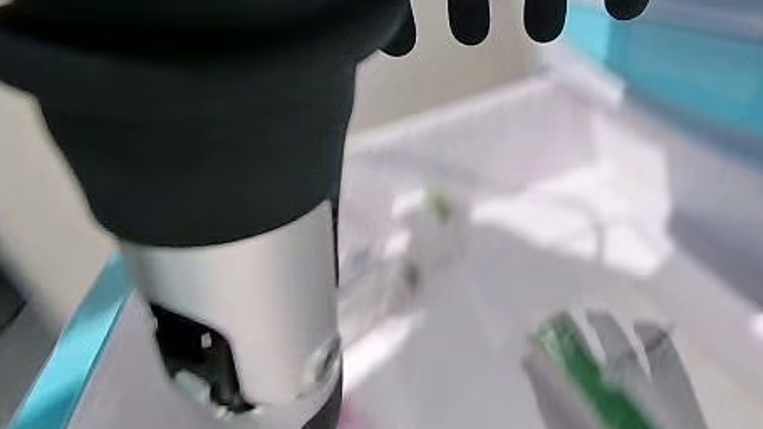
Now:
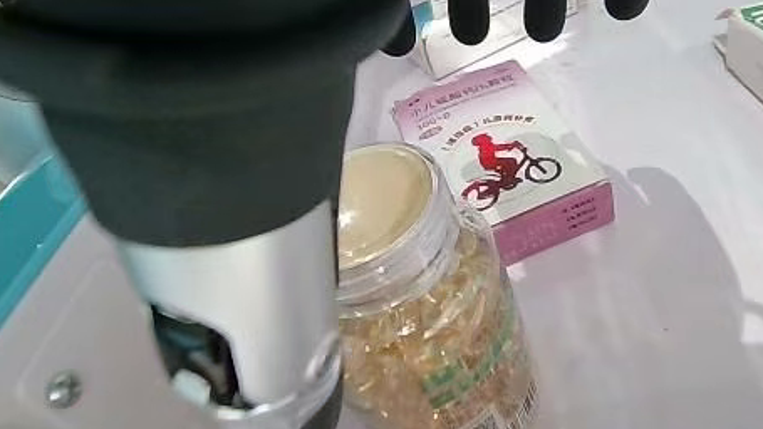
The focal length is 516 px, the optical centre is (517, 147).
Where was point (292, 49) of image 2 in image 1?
on the gripper
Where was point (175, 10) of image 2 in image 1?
on the gripper
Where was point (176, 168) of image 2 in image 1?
on the gripper
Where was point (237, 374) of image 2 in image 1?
on the gripper
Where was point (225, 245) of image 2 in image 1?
on the gripper
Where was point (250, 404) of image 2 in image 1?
on the gripper
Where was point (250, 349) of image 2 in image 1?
on the gripper
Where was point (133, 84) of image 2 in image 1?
on the gripper
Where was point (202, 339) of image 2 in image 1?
on the gripper
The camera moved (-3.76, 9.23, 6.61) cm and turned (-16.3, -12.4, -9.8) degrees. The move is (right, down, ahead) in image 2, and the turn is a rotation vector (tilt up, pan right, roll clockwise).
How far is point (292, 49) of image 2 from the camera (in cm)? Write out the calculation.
In image 1: it moves with the camera, so can't triangulate
Depth ≈ 5.2 cm
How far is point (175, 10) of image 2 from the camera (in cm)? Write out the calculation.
In image 1: it moves with the camera, so can't triangulate
Depth ≈ 4.6 cm
